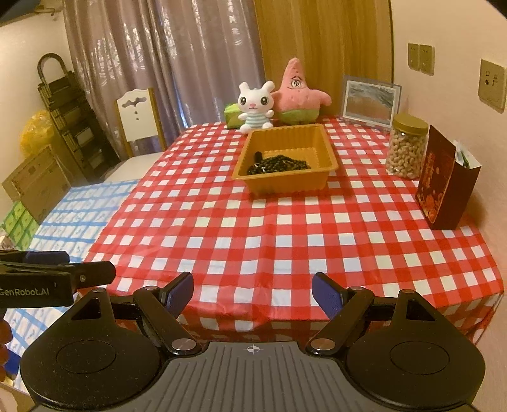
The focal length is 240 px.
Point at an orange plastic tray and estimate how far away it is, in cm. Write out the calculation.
Pixel: (323, 144)
Edge pixels: (235, 165), (335, 156)
Size in the image = √((335 − 235)² + (165 − 156)²) = 100 px
Real size ≈ 21.0 cm
Distance = focal length × real size / size in the image = 240 × 21.0 / 100 = 50.4 cm
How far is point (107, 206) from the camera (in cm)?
106.3
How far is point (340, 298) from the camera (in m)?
0.09
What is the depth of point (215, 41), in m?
1.30
